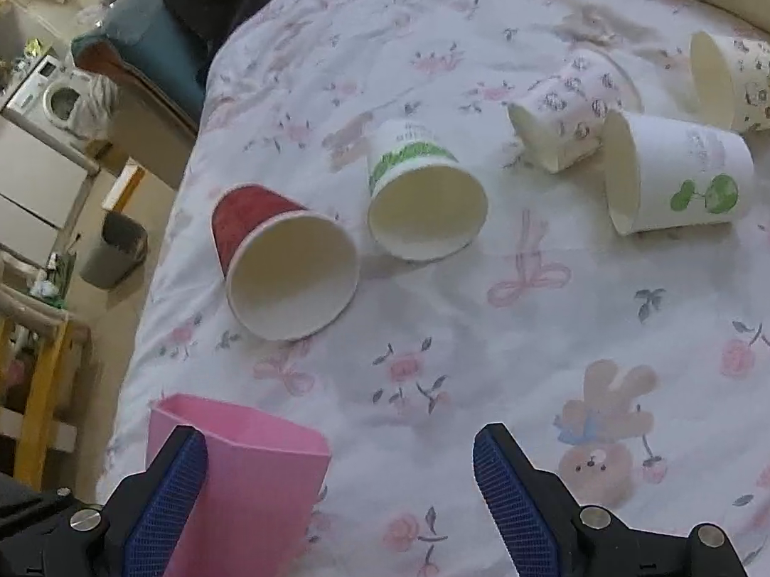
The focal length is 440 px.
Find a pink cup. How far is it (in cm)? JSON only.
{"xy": [244, 532], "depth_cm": 12.1}
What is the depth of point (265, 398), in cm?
28.7
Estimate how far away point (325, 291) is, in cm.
28.7
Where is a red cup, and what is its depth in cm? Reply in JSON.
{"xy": [287, 263], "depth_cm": 26.4}
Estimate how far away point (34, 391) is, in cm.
129.0
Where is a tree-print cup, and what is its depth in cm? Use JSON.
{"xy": [670, 173], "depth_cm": 15.6}
